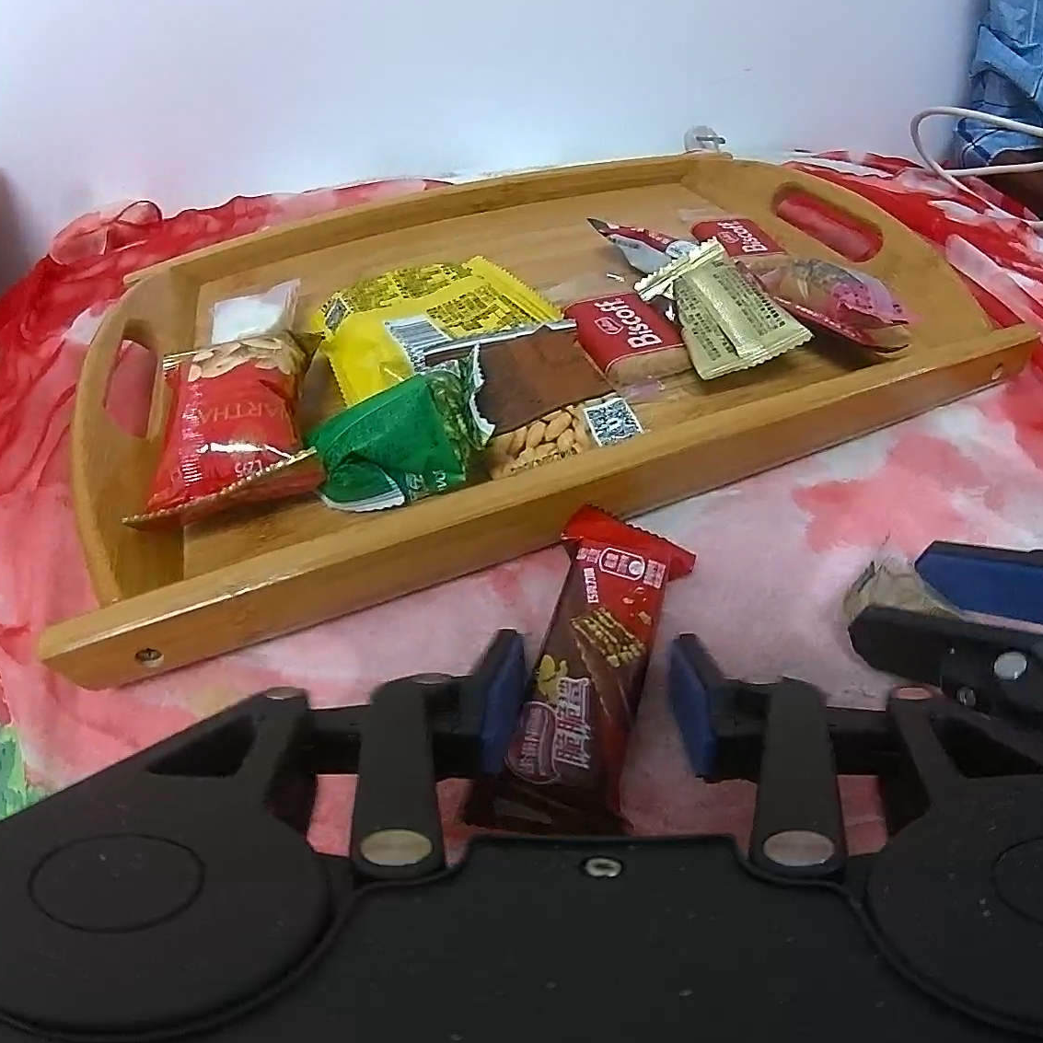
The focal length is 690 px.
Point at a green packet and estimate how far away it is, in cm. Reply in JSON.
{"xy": [413, 440], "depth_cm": 18.5}
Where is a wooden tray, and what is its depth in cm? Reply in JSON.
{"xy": [229, 582], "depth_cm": 15.3}
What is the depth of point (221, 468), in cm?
17.2
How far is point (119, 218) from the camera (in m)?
0.436
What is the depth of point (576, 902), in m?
0.054
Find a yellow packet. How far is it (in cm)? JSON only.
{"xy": [373, 349], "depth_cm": 22.8}
